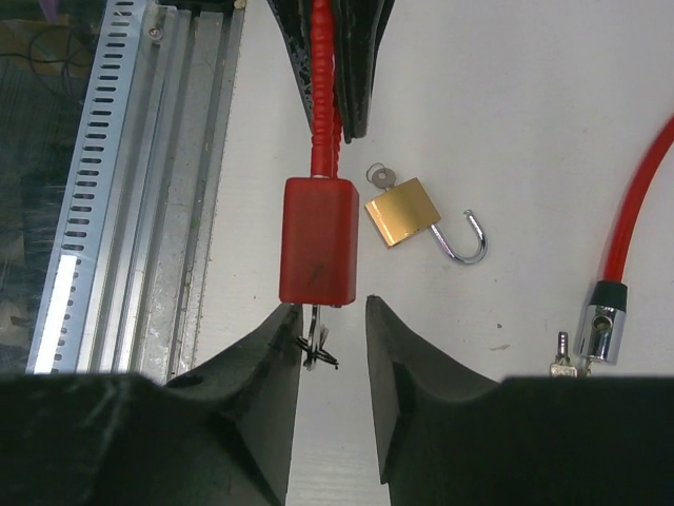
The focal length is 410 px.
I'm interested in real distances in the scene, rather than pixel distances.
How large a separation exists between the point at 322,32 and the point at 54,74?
37.4cm

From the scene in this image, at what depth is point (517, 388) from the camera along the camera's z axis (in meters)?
0.034

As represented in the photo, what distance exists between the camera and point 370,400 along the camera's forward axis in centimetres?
30.5

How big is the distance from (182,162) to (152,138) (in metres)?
0.036

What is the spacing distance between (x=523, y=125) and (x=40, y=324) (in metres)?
0.427

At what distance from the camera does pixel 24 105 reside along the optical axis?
355 mm

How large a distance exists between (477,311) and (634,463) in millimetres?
302

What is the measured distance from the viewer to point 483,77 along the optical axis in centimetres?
35.7

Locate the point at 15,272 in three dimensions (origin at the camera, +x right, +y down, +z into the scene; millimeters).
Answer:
(-260, 13, 326)

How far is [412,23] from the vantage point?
36.8 centimetres

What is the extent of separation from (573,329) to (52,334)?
1.332 ft

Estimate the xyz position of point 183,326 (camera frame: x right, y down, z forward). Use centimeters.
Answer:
(-12.1, 5.5, 31.9)

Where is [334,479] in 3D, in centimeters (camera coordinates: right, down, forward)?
(-0.3, 16.2, 29.5)

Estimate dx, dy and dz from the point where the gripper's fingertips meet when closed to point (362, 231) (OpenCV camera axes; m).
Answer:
(0.021, -0.037, 0.181)

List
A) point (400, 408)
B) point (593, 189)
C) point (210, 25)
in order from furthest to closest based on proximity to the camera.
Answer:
point (210, 25) → point (593, 189) → point (400, 408)

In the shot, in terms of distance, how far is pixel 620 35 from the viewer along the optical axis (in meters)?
0.366

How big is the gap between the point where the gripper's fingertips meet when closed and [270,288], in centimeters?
18.0

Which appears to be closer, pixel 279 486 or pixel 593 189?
pixel 279 486

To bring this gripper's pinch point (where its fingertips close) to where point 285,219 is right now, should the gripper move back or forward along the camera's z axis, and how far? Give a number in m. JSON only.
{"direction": "back", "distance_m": 0.050}

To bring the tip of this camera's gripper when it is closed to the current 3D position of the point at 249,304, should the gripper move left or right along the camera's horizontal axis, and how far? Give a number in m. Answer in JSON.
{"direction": "left", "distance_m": 0.068}

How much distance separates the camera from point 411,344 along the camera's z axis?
97 millimetres

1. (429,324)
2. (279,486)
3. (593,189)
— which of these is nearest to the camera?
(279,486)

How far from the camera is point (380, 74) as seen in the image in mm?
358

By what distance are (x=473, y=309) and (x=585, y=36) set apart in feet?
0.888

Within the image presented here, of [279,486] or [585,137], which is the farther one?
[585,137]

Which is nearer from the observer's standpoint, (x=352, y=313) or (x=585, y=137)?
(x=352, y=313)

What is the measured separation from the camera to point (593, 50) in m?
0.363
